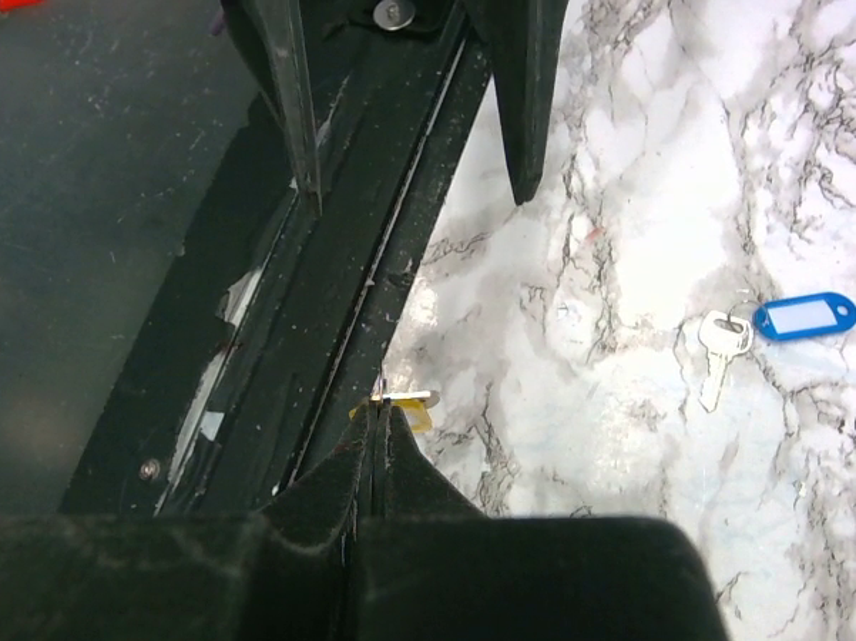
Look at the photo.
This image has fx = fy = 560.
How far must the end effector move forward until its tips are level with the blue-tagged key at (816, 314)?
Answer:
11.1 centimetres
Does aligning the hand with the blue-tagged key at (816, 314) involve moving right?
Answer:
yes
